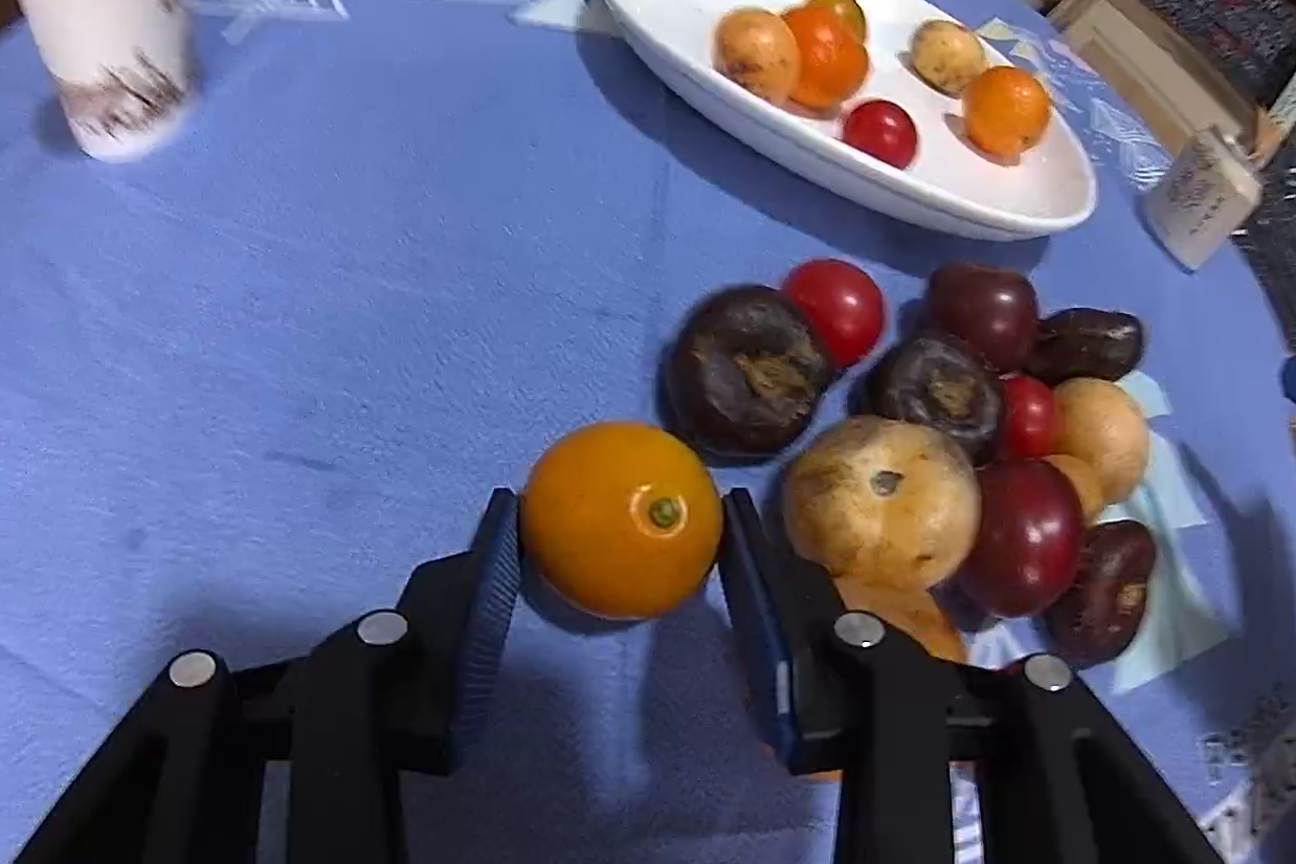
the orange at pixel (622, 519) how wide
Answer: 4 cm
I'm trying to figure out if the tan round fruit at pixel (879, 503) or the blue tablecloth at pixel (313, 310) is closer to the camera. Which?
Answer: the tan round fruit
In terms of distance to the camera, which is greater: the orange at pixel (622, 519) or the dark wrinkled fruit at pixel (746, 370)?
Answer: the dark wrinkled fruit
